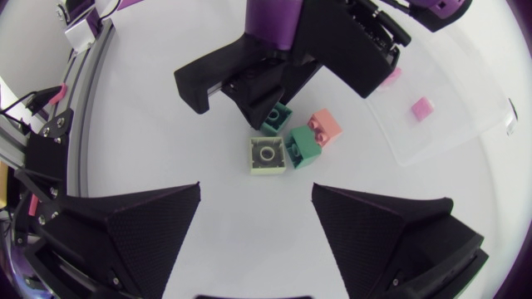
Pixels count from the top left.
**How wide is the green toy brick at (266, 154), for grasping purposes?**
1.3in

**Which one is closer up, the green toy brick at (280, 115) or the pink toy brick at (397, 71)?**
The green toy brick

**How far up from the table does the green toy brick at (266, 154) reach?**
0.9in

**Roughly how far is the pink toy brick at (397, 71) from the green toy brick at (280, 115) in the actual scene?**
10.0in

